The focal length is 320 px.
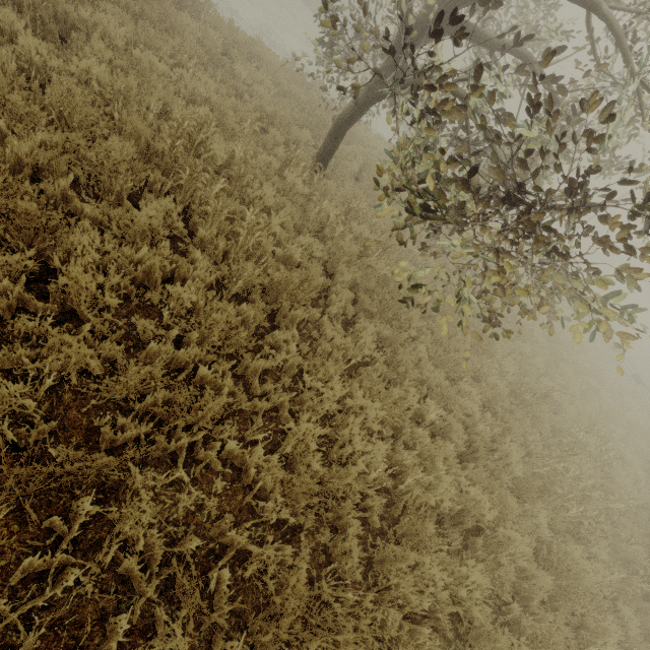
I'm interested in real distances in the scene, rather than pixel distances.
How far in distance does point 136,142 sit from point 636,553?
11056 millimetres

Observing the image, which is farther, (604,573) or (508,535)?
(604,573)

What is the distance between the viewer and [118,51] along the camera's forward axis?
5.76 m

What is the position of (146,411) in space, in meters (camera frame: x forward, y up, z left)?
(3.10, -0.83, 1.70)

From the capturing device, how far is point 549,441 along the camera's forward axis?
7418 millimetres

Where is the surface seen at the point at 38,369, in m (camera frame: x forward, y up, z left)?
(2.79, -0.38, 2.46)

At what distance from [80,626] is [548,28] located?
12.5 metres

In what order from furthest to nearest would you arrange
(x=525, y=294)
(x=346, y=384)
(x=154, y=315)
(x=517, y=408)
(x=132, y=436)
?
(x=517, y=408), (x=346, y=384), (x=154, y=315), (x=525, y=294), (x=132, y=436)

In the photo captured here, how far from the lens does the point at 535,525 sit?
5395mm

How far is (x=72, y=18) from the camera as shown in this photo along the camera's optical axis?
5.40 m

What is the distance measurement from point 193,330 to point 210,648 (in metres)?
2.70

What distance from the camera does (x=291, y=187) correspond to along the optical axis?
666 centimetres

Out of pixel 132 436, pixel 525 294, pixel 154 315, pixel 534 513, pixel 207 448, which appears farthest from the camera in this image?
pixel 534 513

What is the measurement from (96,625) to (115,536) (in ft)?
1.66

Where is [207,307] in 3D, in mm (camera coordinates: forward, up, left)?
(3949, 216, 1425)

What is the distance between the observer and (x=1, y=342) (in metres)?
2.74

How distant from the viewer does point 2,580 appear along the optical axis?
6.78 ft

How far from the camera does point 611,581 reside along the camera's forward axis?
5426 mm

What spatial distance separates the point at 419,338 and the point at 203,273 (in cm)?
440

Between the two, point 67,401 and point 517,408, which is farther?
point 517,408

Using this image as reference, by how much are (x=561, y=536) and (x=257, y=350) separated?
5.98 m

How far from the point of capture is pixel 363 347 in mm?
5203

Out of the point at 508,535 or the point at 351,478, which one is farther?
the point at 508,535
